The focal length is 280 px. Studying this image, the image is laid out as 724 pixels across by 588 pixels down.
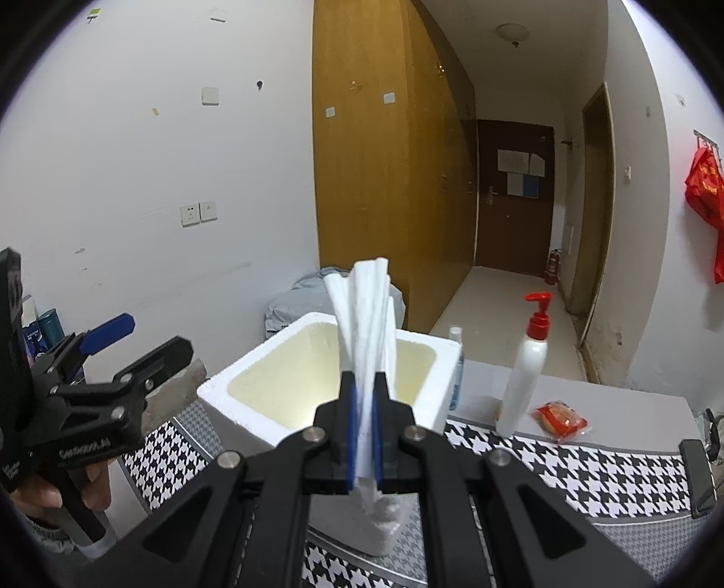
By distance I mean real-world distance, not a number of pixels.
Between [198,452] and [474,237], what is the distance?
3.673 metres

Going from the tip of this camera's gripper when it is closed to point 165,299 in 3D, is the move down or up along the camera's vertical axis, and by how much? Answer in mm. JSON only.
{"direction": "up", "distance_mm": 71}

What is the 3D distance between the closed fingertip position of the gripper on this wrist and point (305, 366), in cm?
19.0

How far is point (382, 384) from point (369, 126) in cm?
145.9

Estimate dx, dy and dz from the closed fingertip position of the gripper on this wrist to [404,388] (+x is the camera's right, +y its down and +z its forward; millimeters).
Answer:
(44, 49, 155)

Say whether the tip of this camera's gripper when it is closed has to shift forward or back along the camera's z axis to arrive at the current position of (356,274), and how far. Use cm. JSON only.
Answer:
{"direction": "forward", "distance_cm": 2.1}

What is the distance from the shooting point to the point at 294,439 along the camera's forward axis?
0.238 ft

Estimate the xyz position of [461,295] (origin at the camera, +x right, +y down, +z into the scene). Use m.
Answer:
(0.995, -0.124, 2.662)

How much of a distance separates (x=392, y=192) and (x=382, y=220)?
0.521ft

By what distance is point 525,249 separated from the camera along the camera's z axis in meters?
3.160

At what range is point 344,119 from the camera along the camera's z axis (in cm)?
124.5

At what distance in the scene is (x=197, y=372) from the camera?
1054 mm

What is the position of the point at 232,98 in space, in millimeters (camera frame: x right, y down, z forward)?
(-581, -937, 871)

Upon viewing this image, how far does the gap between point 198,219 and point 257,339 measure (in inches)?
26.85

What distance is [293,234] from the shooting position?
4.757 ft

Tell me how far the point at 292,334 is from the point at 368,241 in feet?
4.155

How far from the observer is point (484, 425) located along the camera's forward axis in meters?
0.343

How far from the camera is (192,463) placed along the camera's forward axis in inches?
11.03

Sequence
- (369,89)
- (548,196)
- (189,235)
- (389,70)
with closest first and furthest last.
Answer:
1. (189,235)
2. (389,70)
3. (369,89)
4. (548,196)

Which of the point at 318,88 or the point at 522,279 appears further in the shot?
the point at 522,279

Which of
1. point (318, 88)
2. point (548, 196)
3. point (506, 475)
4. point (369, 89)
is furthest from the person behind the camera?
point (548, 196)

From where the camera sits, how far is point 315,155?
142.2 cm

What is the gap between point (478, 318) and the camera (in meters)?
2.216

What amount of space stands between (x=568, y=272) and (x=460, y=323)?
1514 millimetres

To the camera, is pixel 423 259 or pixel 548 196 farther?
pixel 548 196

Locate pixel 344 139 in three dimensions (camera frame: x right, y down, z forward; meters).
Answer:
(-0.099, -0.910, 1.296)

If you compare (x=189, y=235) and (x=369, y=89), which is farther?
(x=369, y=89)
